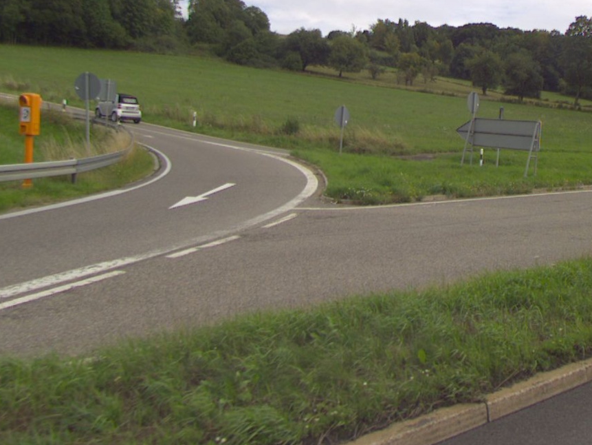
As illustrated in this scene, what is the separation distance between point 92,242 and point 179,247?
129 cm

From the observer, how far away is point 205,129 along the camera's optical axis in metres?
38.7

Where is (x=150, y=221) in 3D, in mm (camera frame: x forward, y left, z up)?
(11699, 2407, 32)

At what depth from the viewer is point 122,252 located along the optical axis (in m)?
8.85

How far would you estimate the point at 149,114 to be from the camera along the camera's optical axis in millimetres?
42579

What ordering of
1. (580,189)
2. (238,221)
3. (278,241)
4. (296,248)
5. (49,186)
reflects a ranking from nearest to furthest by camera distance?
(296,248) → (278,241) → (238,221) → (49,186) → (580,189)

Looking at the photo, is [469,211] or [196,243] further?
[469,211]

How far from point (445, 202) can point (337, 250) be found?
22.9 ft

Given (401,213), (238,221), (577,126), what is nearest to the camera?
(238,221)

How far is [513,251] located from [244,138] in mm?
28491

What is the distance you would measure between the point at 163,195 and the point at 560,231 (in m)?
8.65

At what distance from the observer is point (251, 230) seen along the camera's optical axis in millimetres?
10958

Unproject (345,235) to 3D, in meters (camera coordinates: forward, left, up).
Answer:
(10.36, -0.76, -0.19)

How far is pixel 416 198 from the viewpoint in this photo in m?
16.0

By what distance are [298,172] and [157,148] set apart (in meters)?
8.62

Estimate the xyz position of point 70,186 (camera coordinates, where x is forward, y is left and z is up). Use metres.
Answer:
(15.75, 5.01, 0.81)

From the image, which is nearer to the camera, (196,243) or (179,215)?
(196,243)

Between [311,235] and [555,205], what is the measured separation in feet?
24.1

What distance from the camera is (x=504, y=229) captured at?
36.5ft

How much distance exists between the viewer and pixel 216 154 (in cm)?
2629

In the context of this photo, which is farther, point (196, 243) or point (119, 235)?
point (119, 235)

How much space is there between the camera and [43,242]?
379 inches

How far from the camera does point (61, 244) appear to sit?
9418mm
